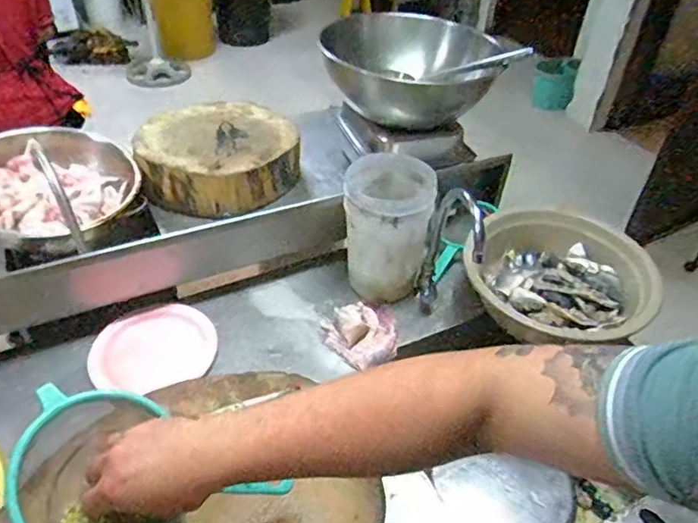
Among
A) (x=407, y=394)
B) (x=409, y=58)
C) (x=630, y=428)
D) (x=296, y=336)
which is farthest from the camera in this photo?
(x=409, y=58)

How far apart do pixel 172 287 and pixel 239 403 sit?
17.86 inches

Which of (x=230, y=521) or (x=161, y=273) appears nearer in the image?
(x=230, y=521)

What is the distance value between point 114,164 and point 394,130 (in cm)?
64.8

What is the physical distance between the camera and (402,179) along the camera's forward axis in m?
1.094

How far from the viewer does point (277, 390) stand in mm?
707

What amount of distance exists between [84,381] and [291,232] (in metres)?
0.464

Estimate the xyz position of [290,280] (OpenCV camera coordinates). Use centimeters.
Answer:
(-11.8, 3.7, 114.1)

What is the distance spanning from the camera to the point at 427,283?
1118 mm

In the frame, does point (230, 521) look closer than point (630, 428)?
No

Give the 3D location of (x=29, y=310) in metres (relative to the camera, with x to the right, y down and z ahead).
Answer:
(-0.537, 0.082, 0.944)

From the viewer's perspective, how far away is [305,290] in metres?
1.124

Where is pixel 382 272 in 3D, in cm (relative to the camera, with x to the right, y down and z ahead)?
(6.3, 2.1, 108.5)

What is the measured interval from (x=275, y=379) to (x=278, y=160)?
67.3 centimetres

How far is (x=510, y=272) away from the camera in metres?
1.220

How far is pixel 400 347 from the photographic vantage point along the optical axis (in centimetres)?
103.8

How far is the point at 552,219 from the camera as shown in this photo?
1.233 m

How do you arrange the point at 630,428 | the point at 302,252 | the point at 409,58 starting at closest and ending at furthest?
the point at 630,428 < the point at 302,252 < the point at 409,58

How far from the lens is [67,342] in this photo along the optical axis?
0.991 m

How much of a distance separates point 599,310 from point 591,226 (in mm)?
213

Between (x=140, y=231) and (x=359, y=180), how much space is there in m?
0.450

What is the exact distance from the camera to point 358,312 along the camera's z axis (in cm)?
103.9

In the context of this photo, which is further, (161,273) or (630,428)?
(161,273)
